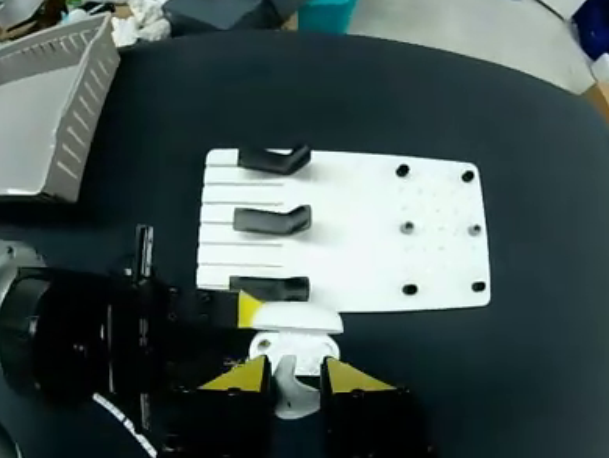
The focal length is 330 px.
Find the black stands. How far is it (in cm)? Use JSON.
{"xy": [270, 219], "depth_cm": 28.6}
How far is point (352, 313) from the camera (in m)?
0.304
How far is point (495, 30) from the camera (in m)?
1.399
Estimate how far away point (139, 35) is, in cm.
60.7
